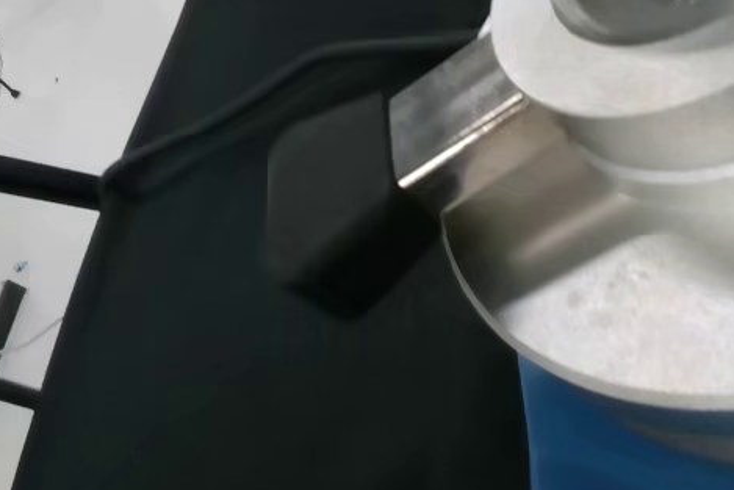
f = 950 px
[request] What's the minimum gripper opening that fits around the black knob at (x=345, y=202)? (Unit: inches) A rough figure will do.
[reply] 1 in
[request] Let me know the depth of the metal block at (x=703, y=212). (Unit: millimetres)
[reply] 155 mm
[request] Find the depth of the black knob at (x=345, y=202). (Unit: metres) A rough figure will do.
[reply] 0.18 m
